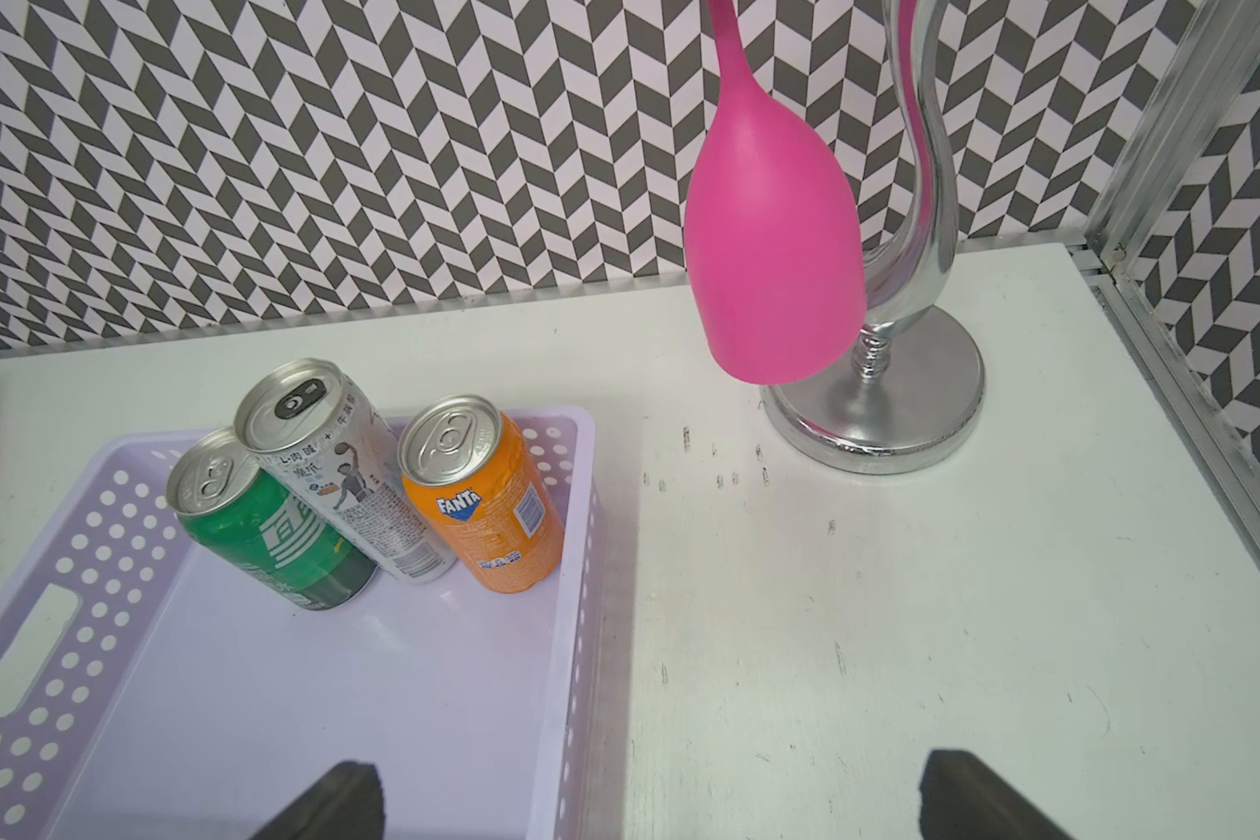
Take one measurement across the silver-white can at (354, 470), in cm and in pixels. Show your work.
True size ≈ 14.9 cm
Edge pixels: (263, 379), (450, 565)
Size in the image = sqrt((450 - 263)^2 + (565 - 379)^2) = 264 px
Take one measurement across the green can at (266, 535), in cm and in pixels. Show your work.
True size ≈ 12.1 cm
Edge pixels: (181, 456), (340, 603)
Size in the image = sqrt((340 - 181)^2 + (603 - 456)^2) = 217 px
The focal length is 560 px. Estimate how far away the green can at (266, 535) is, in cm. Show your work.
Distance = focal length * true size / size in the image = 560 * 12.1 / 217 = 31.2 cm
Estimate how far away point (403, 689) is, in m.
0.333
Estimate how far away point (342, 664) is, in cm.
34.7
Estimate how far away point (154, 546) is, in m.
0.398
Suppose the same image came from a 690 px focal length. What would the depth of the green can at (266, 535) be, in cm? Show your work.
Distance = focal length * true size / size in the image = 690 * 12.1 / 217 = 38.5 cm
